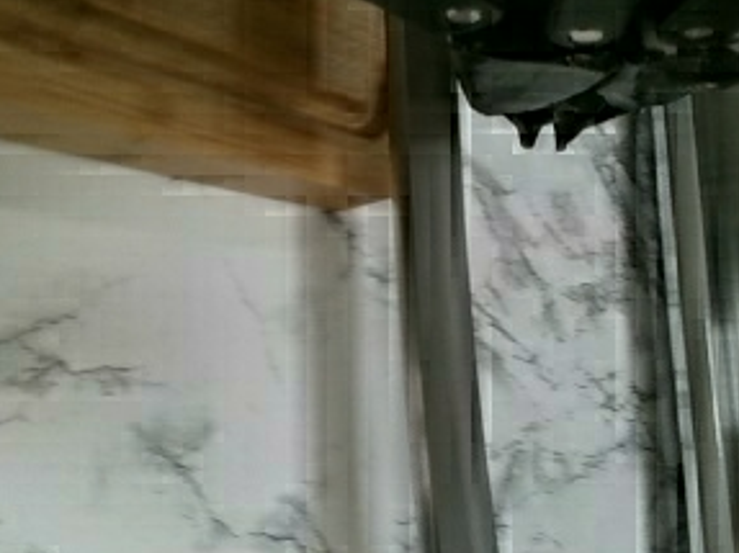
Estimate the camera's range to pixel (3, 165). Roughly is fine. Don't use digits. one hundred sixty-one millimetres
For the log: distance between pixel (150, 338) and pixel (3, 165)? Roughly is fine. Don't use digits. forty-six millimetres
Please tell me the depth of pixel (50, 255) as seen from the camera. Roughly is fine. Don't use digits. one hundred sixty-six millimetres
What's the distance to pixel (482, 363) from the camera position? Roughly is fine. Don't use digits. two hundred fifty-seven millimetres
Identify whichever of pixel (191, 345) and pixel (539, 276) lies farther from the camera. pixel (539, 276)
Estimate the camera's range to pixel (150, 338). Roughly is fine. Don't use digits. one hundred seventy-nine millimetres
